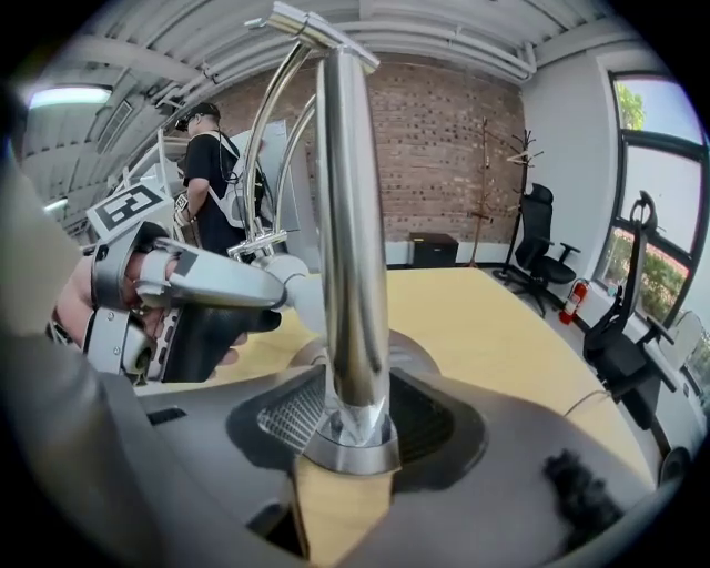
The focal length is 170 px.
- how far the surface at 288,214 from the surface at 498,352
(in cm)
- Approximately 144.4 cm
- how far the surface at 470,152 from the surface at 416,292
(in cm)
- Approximately 215.3 cm
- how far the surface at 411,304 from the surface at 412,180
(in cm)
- Approximately 180.1 cm
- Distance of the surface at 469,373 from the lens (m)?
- Approximately 0.174 m
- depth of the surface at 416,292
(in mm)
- Approximately 336 mm
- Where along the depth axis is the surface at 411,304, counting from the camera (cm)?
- Approximately 30.3 cm
